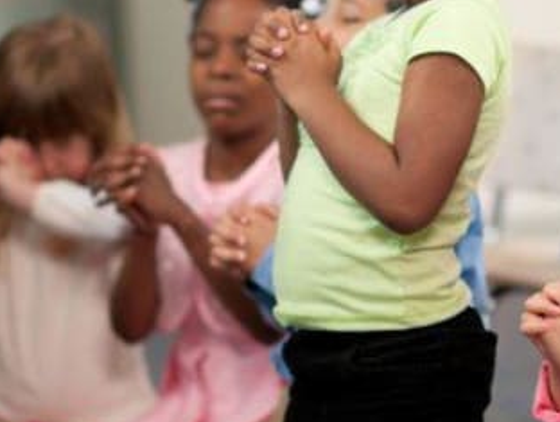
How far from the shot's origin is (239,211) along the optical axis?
104 inches

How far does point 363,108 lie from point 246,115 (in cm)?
59

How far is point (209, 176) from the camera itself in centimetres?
295

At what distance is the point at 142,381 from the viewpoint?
3106 millimetres

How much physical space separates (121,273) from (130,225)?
0.24 feet

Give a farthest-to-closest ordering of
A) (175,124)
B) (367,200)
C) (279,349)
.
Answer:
(175,124), (279,349), (367,200)

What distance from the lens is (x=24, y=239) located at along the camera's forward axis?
308 centimetres

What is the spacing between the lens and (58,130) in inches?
120

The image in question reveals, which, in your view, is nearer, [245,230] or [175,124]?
[245,230]

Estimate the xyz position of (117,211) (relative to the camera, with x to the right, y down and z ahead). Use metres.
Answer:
(-0.22, 0.00, 2.91)

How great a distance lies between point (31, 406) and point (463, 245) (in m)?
0.79

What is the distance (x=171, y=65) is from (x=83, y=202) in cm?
200

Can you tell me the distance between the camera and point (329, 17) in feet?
9.26

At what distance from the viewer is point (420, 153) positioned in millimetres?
2222

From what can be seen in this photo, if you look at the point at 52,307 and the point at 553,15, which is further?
the point at 553,15

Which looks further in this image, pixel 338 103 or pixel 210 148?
pixel 210 148

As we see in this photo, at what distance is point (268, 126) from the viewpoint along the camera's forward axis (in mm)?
2911

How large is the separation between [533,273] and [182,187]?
20.5 inches

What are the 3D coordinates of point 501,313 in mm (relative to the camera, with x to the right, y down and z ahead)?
(316, 146, 3128)

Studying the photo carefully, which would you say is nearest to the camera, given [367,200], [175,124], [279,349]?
[367,200]

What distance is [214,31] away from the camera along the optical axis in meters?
2.87

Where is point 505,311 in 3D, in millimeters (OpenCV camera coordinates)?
(323, 144, 3150)

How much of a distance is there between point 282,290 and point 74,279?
74cm
